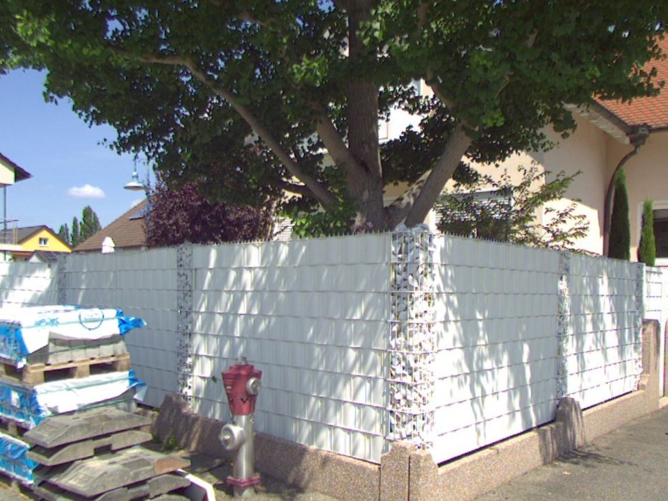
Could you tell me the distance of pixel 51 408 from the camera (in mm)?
4807

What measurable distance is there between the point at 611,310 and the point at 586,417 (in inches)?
65.1

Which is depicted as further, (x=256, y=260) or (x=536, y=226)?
(x=536, y=226)

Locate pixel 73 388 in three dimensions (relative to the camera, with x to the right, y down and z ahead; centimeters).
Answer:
(-193, 98, 494)

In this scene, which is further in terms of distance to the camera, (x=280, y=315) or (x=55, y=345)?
(x=280, y=315)

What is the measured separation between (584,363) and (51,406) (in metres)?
5.42

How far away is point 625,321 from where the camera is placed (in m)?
8.77

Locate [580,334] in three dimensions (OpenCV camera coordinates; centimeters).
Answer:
(259, 87, 740)

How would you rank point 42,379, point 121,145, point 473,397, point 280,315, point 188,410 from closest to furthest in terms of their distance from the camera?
point 42,379, point 473,397, point 280,315, point 188,410, point 121,145

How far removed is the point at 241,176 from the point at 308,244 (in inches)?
126

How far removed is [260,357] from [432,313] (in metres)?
1.76

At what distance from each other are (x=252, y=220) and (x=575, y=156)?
7293 mm

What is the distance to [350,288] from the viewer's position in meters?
5.22

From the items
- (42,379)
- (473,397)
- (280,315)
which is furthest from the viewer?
(280,315)

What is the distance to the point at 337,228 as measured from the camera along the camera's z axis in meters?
6.30

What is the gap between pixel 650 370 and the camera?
28.8 feet

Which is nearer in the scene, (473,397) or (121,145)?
(473,397)

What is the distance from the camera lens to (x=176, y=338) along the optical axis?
6799 millimetres

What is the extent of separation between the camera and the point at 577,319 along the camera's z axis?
7.30m

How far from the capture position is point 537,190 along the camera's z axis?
1168cm

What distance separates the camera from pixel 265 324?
19.4 feet

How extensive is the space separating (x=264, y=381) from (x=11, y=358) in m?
2.05

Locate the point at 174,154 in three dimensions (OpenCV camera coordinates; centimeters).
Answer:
(-184, -105, 794)
